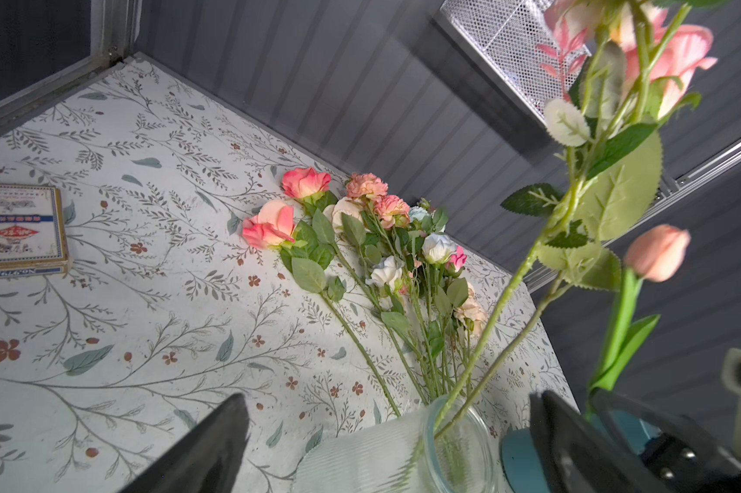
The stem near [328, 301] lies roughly 36.7 cm from the fingertips.
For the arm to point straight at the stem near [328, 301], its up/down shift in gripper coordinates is 18.9 cm down.
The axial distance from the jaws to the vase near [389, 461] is 7.0 cm.
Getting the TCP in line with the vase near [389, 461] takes 0.0 cm to the right and 15.6 cm down.
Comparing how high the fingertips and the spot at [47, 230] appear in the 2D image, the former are lower.
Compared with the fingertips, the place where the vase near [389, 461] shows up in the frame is lower.
